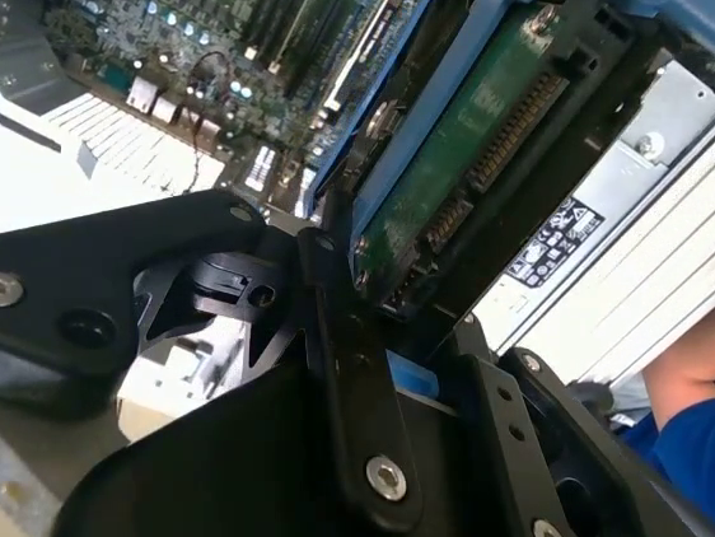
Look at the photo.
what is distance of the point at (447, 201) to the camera ~4 inches
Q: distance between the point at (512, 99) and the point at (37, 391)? ~4 inches
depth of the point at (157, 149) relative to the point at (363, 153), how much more ~8 inches
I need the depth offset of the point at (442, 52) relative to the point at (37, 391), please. ~3 inches
